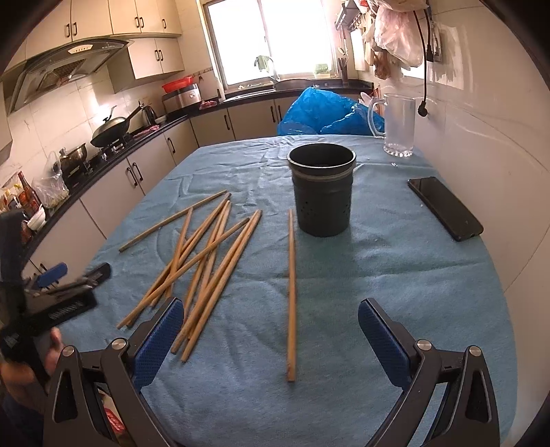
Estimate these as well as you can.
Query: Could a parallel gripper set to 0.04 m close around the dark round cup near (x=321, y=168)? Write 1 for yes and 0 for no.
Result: 0
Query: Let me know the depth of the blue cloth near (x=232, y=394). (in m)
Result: 0.145
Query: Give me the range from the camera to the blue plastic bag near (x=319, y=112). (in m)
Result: 0.737
